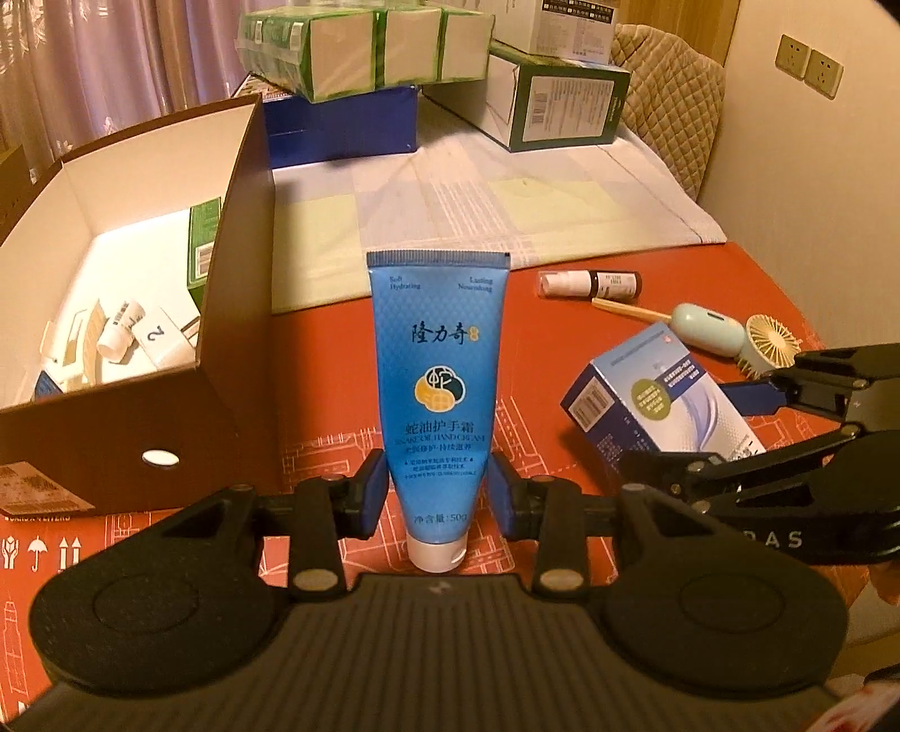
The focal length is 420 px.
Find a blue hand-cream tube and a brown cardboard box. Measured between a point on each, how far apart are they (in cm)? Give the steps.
Blue hand-cream tube: pixel (440, 389), depth: about 13.7 cm
Brown cardboard box: pixel (130, 417), depth: about 12.8 cm
Gap across the image: about 12.0 cm
Depth gap = 13.7 - 12.8 = 0.9 cm
Straight-line distance = sqrt(gap across the image^2 + depth gap^2) = sqrt(12.0^2 + 0.9^2) = 12.0 cm
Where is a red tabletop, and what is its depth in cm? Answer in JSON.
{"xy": [563, 338], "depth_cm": 30.1}
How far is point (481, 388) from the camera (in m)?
0.138
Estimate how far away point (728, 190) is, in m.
0.790
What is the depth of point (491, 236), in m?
0.367
